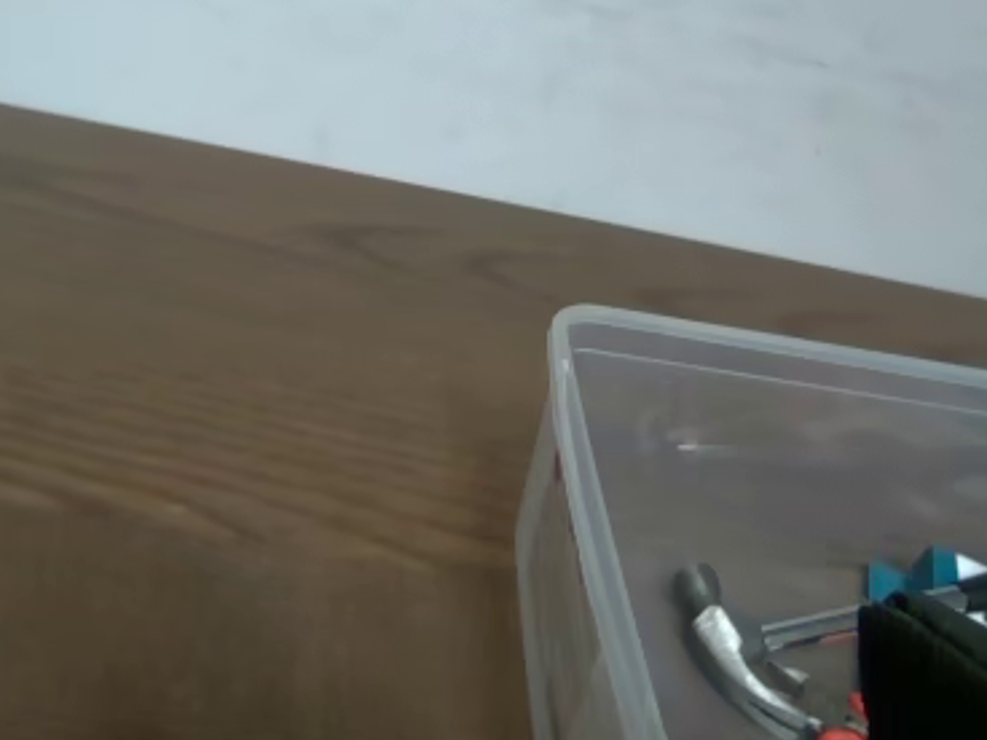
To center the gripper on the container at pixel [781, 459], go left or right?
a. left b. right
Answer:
b.
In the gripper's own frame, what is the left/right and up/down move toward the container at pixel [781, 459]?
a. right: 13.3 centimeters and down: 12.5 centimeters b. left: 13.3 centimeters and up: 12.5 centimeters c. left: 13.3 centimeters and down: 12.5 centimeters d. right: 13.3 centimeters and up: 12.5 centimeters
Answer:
a.
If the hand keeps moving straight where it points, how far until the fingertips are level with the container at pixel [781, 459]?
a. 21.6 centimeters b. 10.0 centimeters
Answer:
a.
